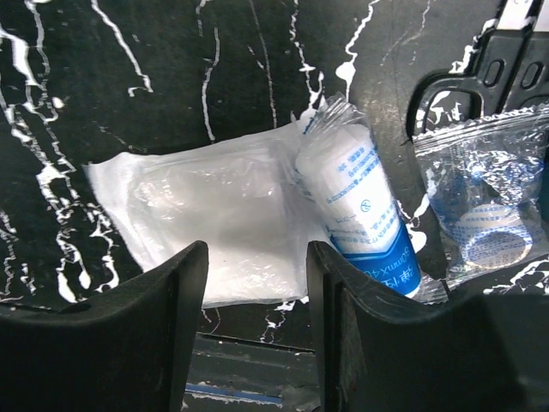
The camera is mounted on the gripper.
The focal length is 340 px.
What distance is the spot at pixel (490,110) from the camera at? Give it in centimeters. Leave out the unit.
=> 12.8
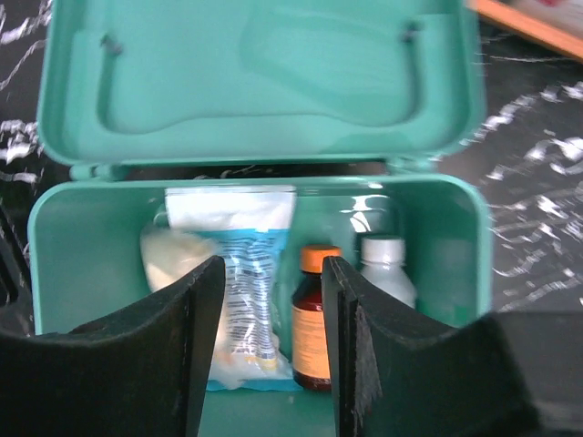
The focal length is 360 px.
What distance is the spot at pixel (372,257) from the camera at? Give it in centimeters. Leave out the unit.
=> 25.2
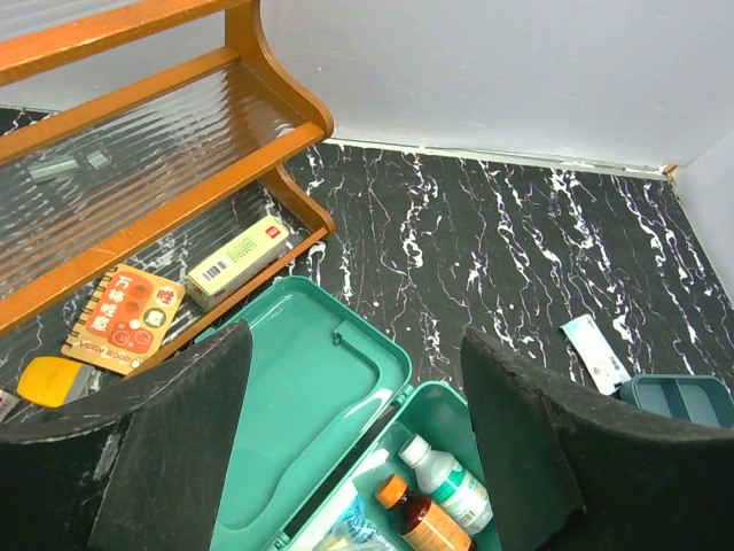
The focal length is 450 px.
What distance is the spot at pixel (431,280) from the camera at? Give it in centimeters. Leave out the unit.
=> 58.3
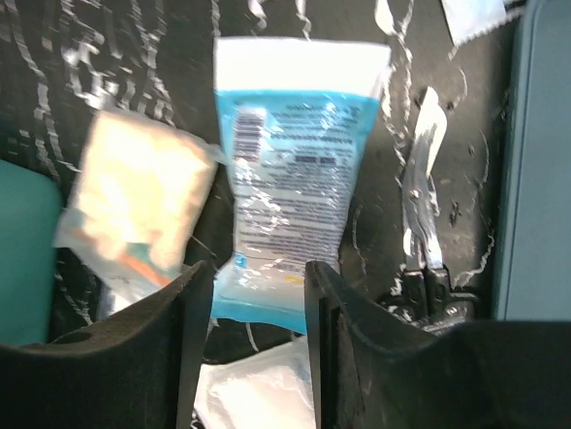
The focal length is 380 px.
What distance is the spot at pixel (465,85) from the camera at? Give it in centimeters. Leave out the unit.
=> 19.8
